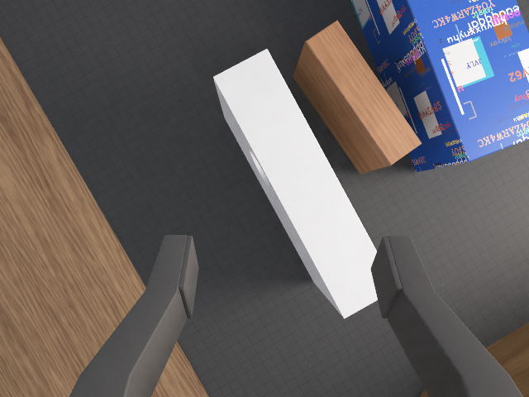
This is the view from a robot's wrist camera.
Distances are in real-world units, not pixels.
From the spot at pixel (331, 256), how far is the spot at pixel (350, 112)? 130 mm
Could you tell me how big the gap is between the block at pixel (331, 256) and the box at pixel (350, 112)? 41 mm
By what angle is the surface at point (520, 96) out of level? 0 deg
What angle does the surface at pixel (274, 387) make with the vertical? 90 deg
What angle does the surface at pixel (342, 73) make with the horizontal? 0 deg
